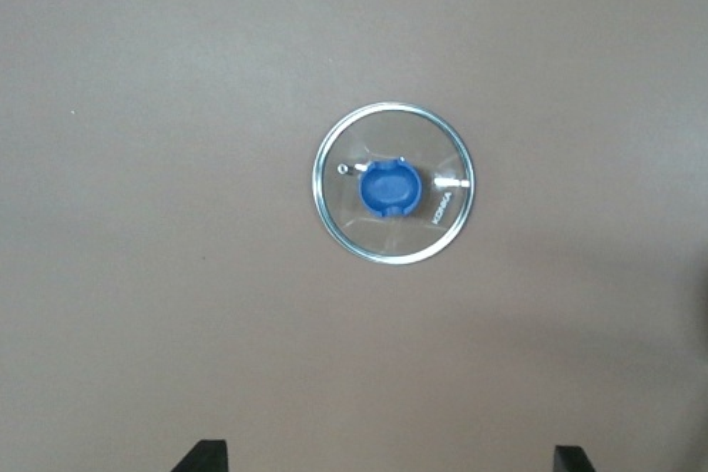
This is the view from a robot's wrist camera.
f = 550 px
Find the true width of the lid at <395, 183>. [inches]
6.8 in
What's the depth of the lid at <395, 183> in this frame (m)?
0.546 m
